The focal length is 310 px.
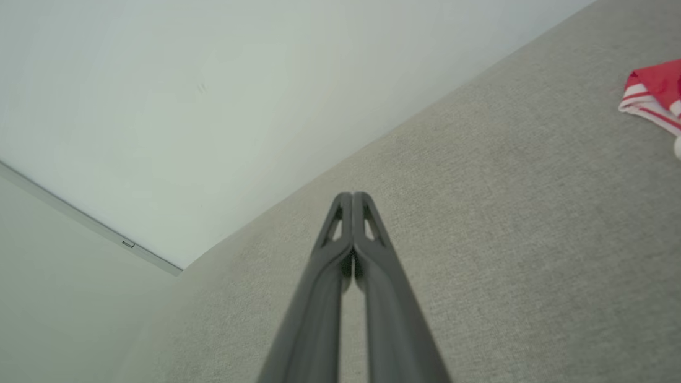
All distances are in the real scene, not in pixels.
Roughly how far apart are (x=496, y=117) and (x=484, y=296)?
19.4cm

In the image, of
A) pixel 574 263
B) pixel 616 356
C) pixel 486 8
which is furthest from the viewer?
pixel 486 8

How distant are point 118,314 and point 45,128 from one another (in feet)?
1.99

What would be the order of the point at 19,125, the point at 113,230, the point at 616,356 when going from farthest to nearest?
the point at 113,230, the point at 19,125, the point at 616,356

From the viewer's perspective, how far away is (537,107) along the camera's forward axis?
276mm

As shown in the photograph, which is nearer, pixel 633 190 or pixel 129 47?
pixel 633 190

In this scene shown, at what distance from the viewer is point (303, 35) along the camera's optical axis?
22.32 inches

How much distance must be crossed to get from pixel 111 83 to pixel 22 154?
0.45 metres

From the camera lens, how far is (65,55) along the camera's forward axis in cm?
64.8

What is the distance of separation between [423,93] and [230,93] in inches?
16.24

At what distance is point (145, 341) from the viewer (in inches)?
22.27

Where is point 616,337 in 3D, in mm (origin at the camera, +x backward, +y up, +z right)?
(-144, -74, 139)

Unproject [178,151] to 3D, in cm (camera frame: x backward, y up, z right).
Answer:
(-77.0, 10.3, -41.1)

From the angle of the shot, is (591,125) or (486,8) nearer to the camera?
(591,125)

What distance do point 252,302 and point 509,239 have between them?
305 mm

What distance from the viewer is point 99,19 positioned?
1.942 ft

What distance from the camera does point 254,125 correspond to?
27.45 inches

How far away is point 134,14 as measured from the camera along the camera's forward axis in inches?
22.78

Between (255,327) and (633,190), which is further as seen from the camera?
(255,327)

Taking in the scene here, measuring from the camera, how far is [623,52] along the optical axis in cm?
25.3

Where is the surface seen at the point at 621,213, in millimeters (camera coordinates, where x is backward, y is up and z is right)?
(-174, -14, 171)

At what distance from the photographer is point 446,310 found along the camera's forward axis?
209 mm

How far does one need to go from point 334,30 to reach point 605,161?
49.3cm
